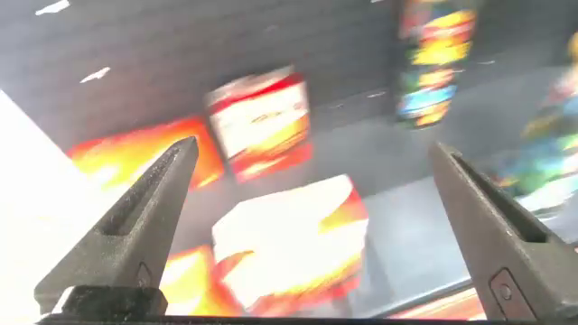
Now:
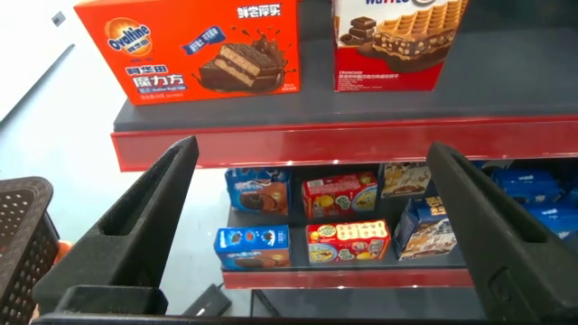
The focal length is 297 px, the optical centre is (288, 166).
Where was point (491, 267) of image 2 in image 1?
on the gripper
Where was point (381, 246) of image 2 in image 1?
out of view
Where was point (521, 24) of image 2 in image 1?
[408, 178]
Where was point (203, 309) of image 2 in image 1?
out of view
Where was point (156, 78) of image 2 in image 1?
out of view
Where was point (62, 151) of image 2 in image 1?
out of view
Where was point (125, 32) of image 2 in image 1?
out of view
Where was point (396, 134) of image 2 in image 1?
out of view
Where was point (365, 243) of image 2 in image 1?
out of view
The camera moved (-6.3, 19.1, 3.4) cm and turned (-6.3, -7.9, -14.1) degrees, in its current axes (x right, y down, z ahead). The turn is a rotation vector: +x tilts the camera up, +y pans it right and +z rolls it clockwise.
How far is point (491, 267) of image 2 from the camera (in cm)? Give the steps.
In image 1: it moves with the camera, so can't triangulate
Depth ~ 8.5 cm
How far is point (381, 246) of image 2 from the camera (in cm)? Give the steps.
In image 1: out of view, so can't triangulate
Depth ~ 51.6 cm
